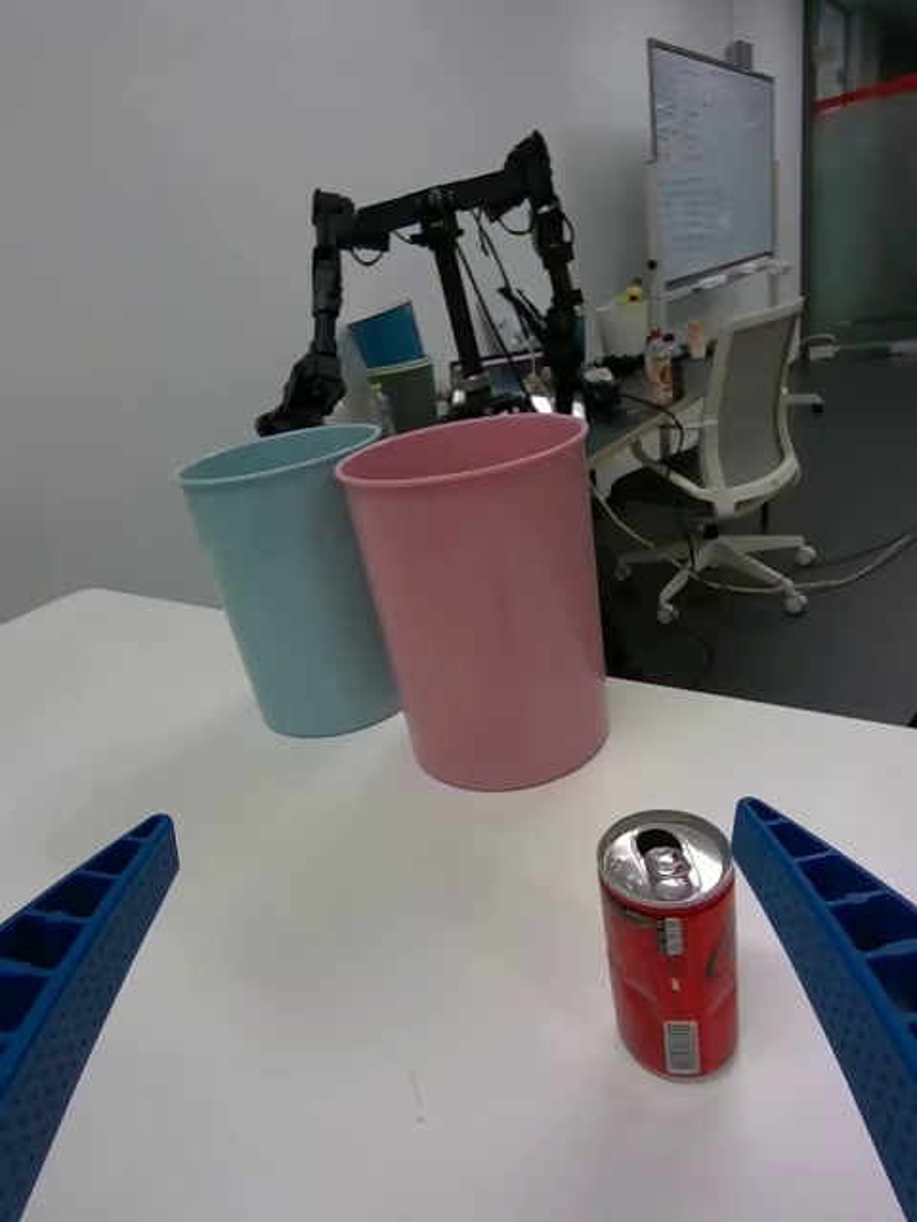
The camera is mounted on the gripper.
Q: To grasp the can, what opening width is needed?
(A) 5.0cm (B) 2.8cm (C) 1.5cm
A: (A)
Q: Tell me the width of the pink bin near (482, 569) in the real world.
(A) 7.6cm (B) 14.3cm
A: (B)
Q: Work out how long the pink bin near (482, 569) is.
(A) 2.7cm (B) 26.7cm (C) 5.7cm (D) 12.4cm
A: (B)
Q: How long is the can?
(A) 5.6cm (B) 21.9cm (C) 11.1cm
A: (C)
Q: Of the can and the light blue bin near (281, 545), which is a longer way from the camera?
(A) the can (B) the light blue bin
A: (B)
